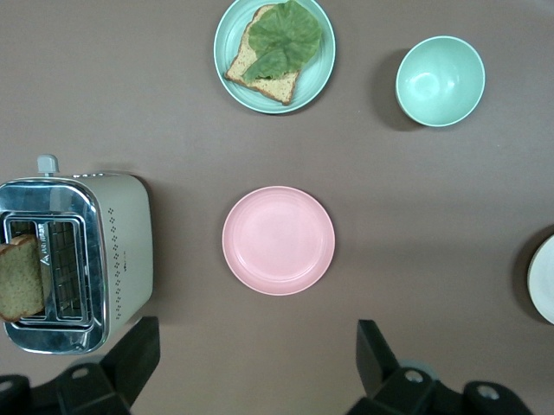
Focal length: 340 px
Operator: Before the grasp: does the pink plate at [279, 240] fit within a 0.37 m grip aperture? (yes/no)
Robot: Yes
